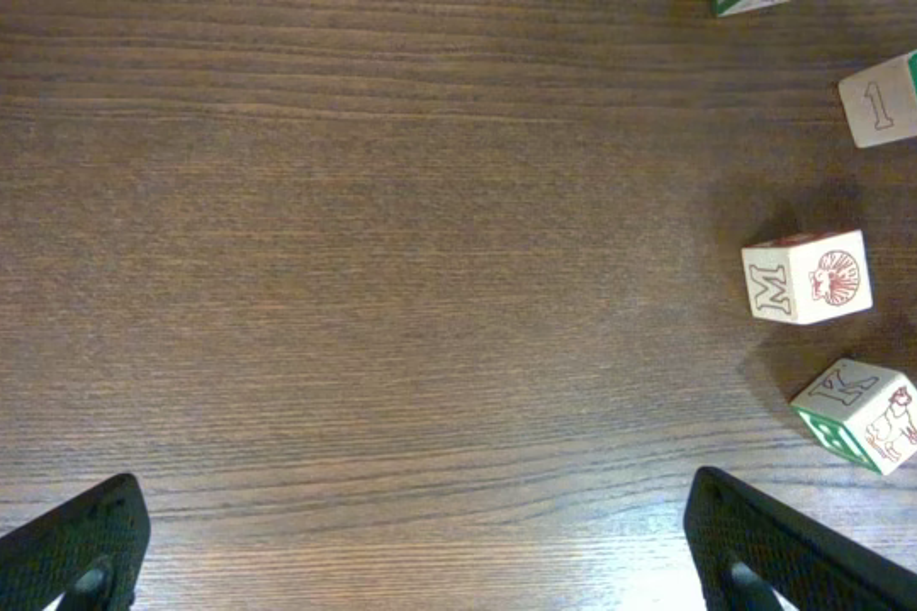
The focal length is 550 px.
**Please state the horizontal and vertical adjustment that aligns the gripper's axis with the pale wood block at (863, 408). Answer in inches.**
Right 6.8 inches, then down 2.2 inches

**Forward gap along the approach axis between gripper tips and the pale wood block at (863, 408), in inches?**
4.0 inches

